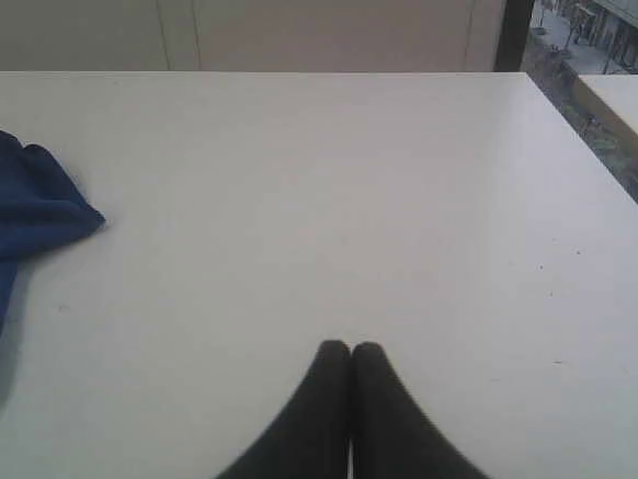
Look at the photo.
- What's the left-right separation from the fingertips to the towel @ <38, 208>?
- Left by 0.22 m
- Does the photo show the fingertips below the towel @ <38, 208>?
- Yes
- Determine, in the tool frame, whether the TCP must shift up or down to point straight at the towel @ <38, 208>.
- Down
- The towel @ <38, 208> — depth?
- 0.40 m
